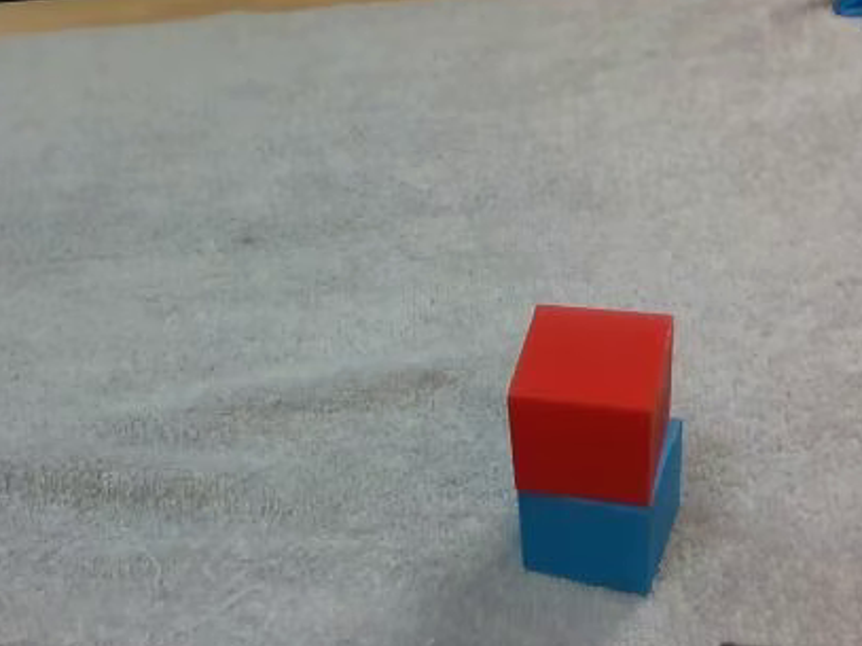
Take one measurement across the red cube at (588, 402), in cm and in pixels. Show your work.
Actual span: about 5.4 cm
Edge pixels: (580, 497), (597, 309)
Apparent span = sqrt((597 - 580)^2 + (497 - 309)^2) = 189 px
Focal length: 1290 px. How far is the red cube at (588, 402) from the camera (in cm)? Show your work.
Depth = focal length * actual span / apparent span = 1290 * 5.4 / 189 = 36.9 cm
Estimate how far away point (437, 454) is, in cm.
44.7
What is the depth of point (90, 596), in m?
0.426
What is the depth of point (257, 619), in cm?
40.9
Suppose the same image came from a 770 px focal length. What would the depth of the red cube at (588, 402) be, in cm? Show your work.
Depth = focal length * actual span / apparent span = 770 * 5.4 / 189 = 22.0 cm
